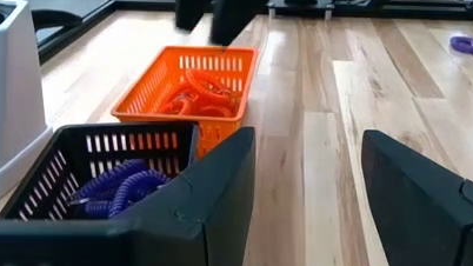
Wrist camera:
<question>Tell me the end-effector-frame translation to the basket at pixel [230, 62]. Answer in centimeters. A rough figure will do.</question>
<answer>Left 7 cm, then down 7 cm, then forward 33 cm</answer>
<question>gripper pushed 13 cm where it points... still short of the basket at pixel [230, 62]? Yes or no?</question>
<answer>Yes</answer>
